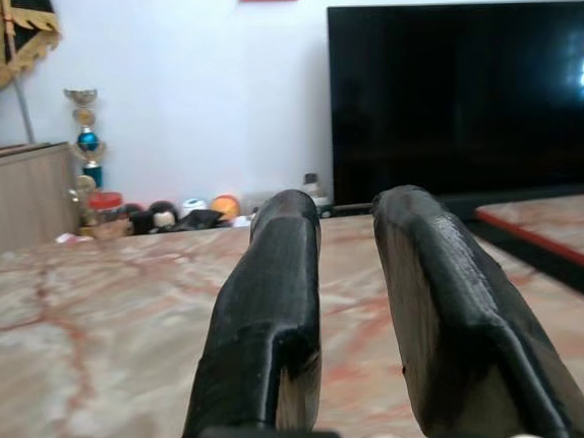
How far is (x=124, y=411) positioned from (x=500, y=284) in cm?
36.4

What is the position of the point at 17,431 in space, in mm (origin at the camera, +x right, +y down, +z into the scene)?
(-224, 173, 331)

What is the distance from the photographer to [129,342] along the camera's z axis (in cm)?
44.8

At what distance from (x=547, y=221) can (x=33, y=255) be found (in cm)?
100.6

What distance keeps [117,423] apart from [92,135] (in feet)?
3.710

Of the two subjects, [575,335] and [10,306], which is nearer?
[575,335]

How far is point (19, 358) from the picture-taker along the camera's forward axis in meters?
0.433

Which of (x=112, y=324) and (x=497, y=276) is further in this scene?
(x=112, y=324)

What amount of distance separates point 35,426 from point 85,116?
1.115 meters

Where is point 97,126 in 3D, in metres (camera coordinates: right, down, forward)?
(-0.625, -0.294, 1.281)

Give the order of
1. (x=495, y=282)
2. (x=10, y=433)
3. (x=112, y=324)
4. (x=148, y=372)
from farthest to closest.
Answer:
1. (x=112, y=324)
2. (x=148, y=372)
3. (x=10, y=433)
4. (x=495, y=282)

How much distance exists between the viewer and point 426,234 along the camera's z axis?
0.070 m

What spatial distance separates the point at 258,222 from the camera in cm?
8.6

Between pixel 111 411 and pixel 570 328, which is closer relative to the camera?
pixel 111 411

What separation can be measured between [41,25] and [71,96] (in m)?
0.215

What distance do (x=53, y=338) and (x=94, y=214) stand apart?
0.816m

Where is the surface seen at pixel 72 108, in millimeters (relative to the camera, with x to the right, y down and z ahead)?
(-693, -348, 1259)

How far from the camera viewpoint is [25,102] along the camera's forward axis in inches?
48.73

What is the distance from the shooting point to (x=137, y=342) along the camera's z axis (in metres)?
0.447

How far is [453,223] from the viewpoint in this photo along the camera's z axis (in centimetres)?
7.4

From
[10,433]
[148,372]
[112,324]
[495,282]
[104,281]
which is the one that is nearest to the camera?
[495,282]

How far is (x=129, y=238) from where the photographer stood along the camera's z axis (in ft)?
2.741

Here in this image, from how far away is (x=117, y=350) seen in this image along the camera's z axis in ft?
1.424
